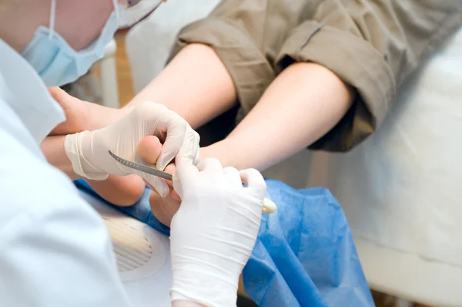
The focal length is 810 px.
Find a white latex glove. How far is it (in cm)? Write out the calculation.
Pixel: (128, 142)
Endpoints: (68, 156), (197, 134)
Span in the image = √((197 - 68)² + (156 - 134)²) = 131 px
True span ≈ 15.2 cm
Depth = focal length · true span / span in the image = 810 · 15.2 / 131 = 94.0 cm
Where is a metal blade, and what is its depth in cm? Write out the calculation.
Pixel: (142, 167)
Endpoints: (109, 154), (172, 179)
Span in the image = √((172 - 109)² + (179 - 154)²) = 68 px
True span ≈ 7.4 cm
Depth = focal length · true span / span in the image = 810 · 7.4 / 68 = 88.1 cm
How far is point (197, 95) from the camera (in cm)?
113.2
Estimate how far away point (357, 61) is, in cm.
113.6
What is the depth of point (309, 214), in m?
1.023
